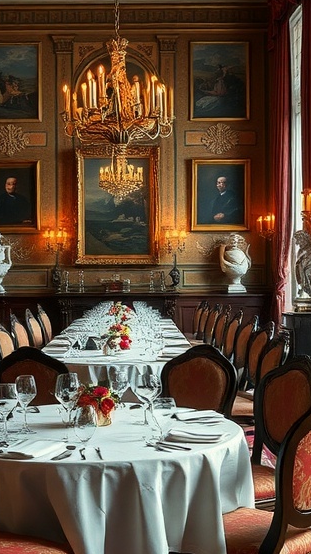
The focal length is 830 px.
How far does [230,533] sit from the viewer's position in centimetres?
350

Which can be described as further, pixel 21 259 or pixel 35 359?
pixel 21 259

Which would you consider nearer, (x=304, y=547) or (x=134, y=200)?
(x=304, y=547)

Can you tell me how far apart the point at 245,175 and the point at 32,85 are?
376 centimetres

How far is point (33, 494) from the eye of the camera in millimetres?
3374

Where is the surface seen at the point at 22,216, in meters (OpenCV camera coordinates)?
(-2.14, -0.97, 13.32)

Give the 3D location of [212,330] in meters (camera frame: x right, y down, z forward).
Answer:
(0.66, 0.62, 9.88)

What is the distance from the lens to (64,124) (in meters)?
13.2

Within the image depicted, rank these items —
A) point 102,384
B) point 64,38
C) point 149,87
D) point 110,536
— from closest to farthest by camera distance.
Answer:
point 110,536, point 102,384, point 149,87, point 64,38

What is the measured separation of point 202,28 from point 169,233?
11.1ft

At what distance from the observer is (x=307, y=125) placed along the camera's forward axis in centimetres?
999

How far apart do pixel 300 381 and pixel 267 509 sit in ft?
2.16

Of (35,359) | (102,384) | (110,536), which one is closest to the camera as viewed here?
(110,536)

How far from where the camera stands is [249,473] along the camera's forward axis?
3.80 meters

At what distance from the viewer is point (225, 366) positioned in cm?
525

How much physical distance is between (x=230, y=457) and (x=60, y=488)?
805 millimetres

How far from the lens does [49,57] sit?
13309mm

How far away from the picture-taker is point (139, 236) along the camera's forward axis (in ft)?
43.8

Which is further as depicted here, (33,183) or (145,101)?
(33,183)

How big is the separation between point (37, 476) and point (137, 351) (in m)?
3.82

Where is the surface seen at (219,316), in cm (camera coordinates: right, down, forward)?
(72, 44, 956)

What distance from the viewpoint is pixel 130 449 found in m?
3.51

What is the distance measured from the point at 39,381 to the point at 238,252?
817 centimetres
